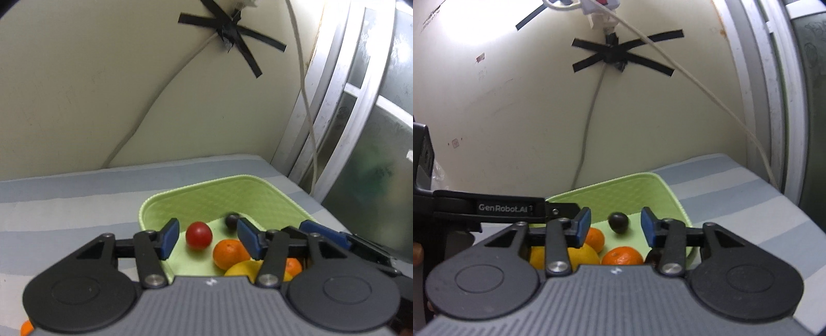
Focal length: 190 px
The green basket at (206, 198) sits 222 millimetres from the camera.
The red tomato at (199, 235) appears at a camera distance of 190 millimetres.
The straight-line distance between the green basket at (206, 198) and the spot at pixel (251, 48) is 283 millimetres.
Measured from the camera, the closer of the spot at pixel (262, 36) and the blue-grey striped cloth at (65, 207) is the blue-grey striped cloth at (65, 207).
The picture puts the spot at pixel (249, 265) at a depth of 136 millimetres.
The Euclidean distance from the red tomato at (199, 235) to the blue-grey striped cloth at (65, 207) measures 184 millimetres.
